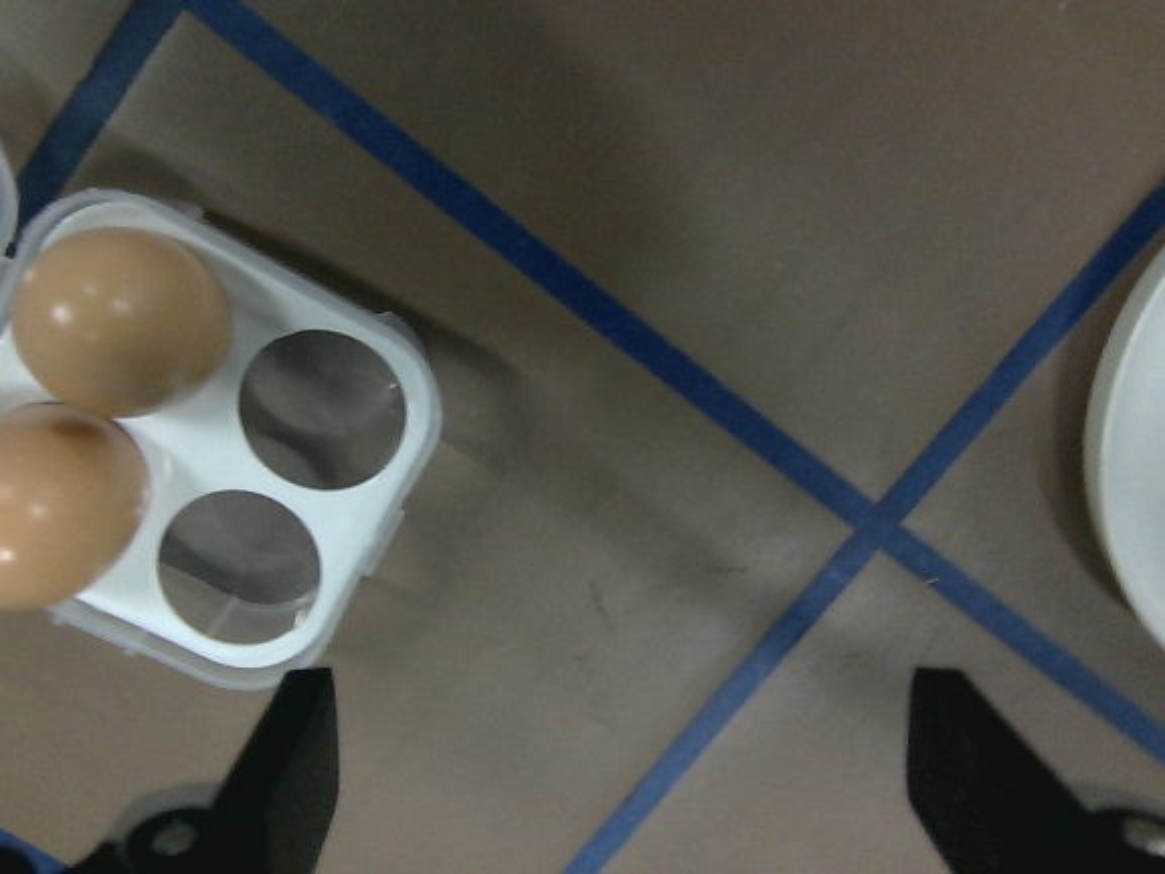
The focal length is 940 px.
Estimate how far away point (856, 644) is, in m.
0.275
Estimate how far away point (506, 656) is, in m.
0.272
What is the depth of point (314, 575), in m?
0.235
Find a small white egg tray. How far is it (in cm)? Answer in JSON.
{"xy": [191, 440], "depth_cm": 22.0}
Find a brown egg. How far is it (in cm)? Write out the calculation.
Position in the image: (116, 359)
Endpoints: (77, 234), (162, 403)
Apparent size = √((162 − 77)² + (403 − 234)²) = 189 px
Physical size ≈ 3.8 cm
Distance = focal length × physical size ÷ apparent size = 940 × 3.8 ÷ 189 = 18.9 cm
